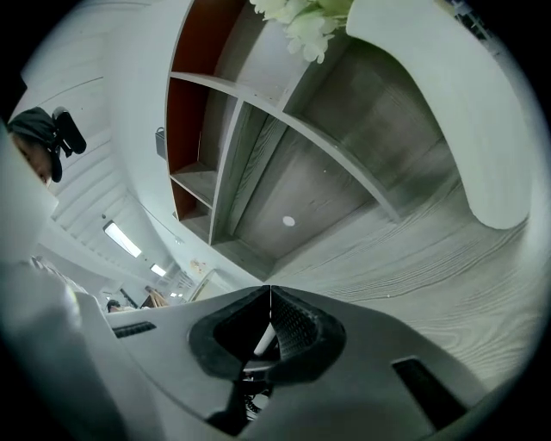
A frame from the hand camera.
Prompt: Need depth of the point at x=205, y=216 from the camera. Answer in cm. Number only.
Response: 65.7

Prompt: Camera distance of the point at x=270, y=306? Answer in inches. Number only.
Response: 4.0

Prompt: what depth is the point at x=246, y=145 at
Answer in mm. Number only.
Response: 274

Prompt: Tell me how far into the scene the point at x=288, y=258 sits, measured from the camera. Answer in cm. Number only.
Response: 54.9

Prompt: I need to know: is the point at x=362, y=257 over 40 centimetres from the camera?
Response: no

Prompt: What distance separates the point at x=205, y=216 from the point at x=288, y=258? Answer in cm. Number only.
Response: 48.5

